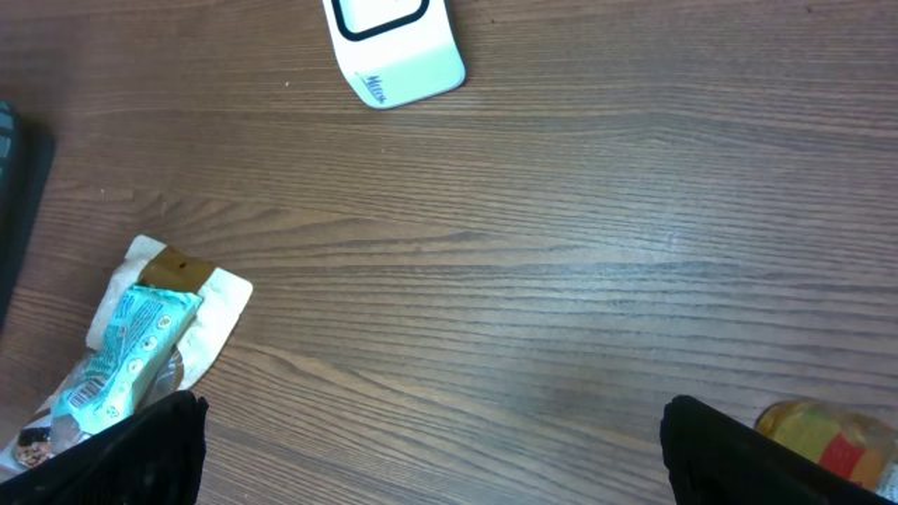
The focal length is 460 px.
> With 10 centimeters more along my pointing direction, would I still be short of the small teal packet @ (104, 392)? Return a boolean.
True
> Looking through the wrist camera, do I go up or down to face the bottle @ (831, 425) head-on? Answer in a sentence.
For the jaws to point directly at the bottle @ (831, 425), the camera frame direction is down.
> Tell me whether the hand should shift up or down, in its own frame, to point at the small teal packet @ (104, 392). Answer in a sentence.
In the gripper frame, the vertical direction toward the small teal packet @ (104, 392) is down.
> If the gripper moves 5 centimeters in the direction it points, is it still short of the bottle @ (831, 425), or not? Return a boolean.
True
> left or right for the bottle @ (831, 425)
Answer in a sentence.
The bottle @ (831, 425) is positioned to the gripper's right.
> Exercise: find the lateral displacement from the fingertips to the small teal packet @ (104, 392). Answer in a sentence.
The side offset from the fingertips to the small teal packet @ (104, 392) works out to 27.3 centimeters left.
